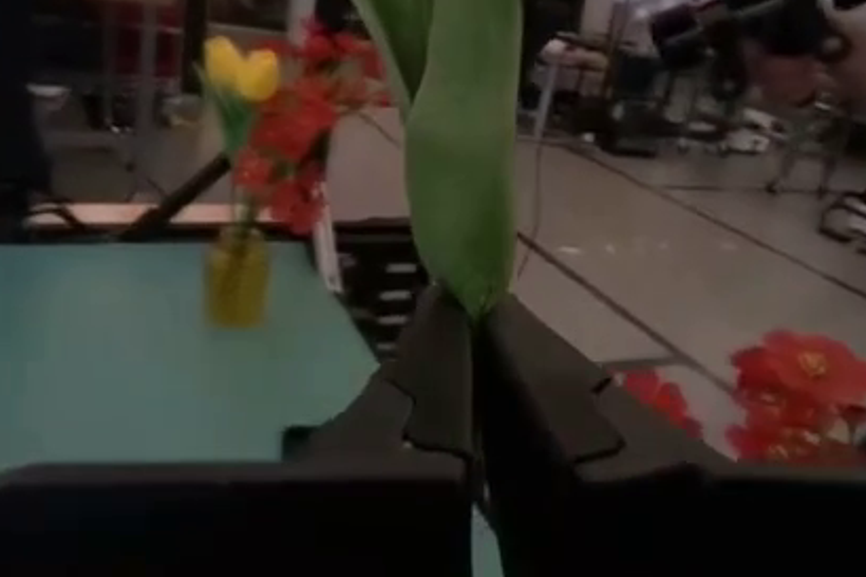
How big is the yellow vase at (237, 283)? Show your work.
Real span ≈ 11.6 cm
Endpoints: (237, 222), (237, 326)
Span in pixels = 326 − 222 = 104 px
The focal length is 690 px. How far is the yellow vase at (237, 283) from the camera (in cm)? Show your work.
Depth = focal length × real span / span in pixels = 690 × 11.6 / 104 = 77.0 cm
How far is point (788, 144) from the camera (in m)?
5.281
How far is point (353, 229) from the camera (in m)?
1.054
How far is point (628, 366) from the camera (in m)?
2.521
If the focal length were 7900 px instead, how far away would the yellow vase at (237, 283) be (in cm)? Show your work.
Depth = focal length × real span / span in pixels = 7900 × 11.6 / 104 = 881.2 cm
